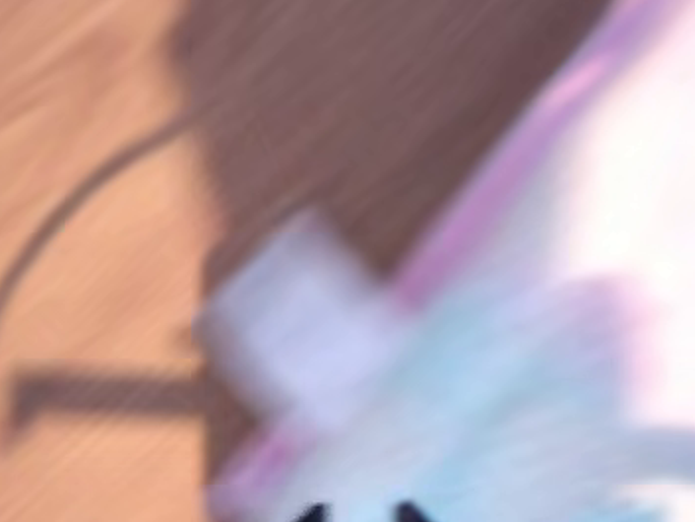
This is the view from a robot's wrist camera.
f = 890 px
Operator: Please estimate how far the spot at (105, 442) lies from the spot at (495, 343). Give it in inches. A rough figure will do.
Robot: about 4 inches
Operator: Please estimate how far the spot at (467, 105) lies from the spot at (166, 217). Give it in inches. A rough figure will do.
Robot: about 3 inches
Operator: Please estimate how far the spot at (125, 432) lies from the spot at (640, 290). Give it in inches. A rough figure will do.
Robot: about 5 inches
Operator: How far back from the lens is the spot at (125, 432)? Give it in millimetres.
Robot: about 203 millimetres
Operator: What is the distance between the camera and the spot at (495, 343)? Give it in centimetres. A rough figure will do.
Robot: about 19 centimetres
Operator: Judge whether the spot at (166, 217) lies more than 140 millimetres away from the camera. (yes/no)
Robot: yes
